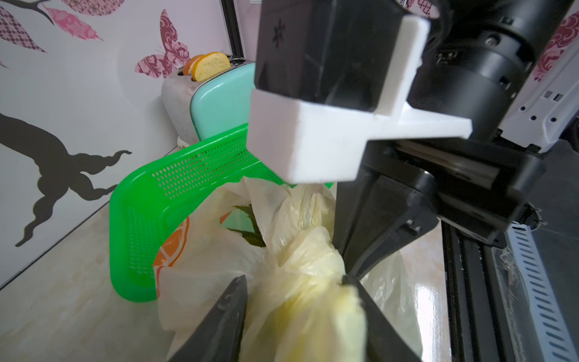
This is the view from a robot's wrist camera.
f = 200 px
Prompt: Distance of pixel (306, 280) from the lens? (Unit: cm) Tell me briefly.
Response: Pixel (306, 280) has a depth from the camera of 9.1 centimeters.

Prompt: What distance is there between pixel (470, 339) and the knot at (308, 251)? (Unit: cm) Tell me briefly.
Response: Measured point to point, pixel (470, 339) and the knot at (308, 251) are 34.4 centimeters apart.

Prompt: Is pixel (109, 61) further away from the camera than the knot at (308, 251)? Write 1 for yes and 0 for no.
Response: 1

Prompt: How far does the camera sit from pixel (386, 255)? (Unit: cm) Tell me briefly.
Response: Measured from the camera, pixel (386, 255) is 13.2 centimeters away.

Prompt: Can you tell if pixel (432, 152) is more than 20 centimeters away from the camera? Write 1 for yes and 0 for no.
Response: 0

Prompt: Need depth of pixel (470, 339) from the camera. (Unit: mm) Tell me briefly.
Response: The estimated depth of pixel (470, 339) from the camera is 280 millimeters.

